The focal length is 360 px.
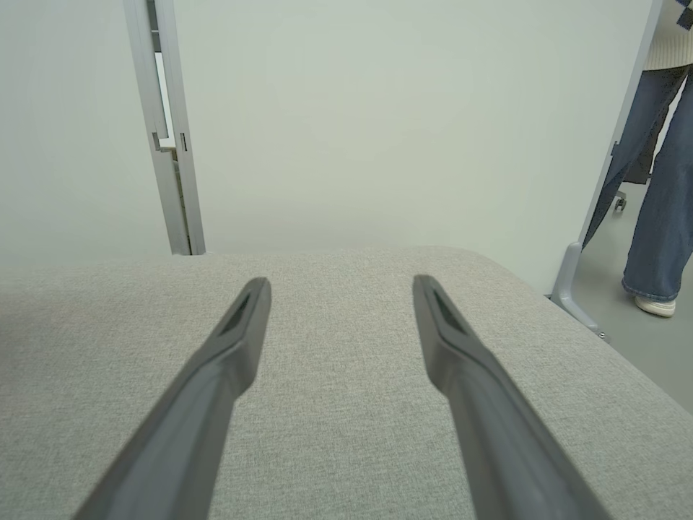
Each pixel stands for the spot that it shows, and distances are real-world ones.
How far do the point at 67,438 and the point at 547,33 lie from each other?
99.7 centimetres

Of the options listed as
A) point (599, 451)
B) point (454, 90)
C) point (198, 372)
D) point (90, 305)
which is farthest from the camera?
point (454, 90)

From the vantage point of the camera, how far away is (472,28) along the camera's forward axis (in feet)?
2.351

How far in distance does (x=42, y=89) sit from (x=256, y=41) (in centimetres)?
41.1

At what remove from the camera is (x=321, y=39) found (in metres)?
0.672

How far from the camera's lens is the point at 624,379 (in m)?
0.333

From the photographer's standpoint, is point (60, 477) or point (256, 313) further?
point (60, 477)

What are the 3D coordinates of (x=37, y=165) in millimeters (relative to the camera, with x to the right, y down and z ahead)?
(-622, -190, 664)

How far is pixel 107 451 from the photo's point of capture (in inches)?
8.66

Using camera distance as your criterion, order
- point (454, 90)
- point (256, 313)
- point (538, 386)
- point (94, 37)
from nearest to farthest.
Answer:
point (256, 313)
point (538, 386)
point (94, 37)
point (454, 90)

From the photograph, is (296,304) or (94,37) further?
(94,37)

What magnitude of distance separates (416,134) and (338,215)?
0.805ft

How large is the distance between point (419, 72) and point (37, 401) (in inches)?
31.02

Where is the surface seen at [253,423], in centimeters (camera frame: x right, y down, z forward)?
(-6.7, 11.7, 25.0)

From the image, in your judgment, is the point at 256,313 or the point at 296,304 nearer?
the point at 256,313

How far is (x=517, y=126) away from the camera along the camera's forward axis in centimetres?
82.0

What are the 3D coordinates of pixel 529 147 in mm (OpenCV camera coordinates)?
(426, -263, 849)

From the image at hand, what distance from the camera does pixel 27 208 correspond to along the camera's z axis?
0.692 meters

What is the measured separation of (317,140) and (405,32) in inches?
10.55

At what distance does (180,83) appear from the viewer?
25.84 inches

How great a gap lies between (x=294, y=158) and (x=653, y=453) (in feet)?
2.293

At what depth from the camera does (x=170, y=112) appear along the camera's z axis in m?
0.674

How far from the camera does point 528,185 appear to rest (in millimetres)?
891
